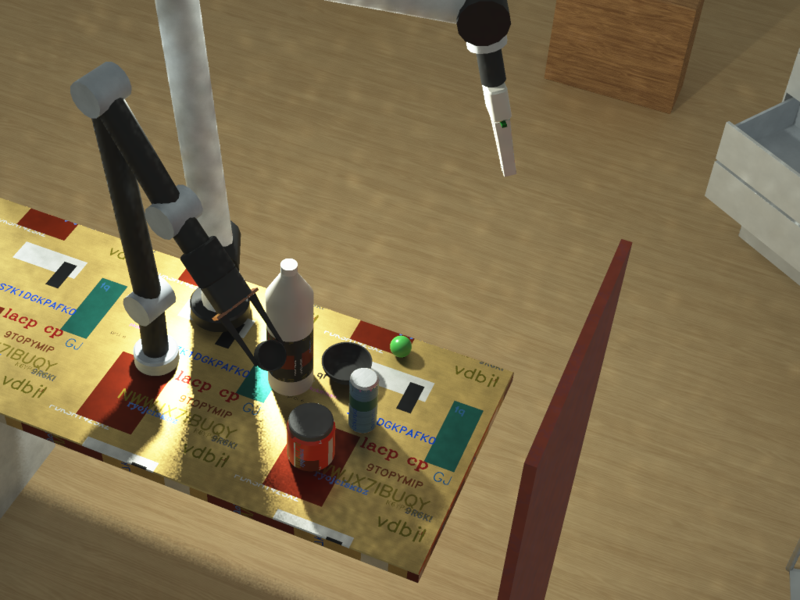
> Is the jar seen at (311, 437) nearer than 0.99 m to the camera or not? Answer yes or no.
No
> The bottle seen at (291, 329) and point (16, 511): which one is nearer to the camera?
bottle seen at (291, 329)
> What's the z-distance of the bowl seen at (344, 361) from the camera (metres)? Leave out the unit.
2.58
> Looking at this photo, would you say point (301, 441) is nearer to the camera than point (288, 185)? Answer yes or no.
Yes
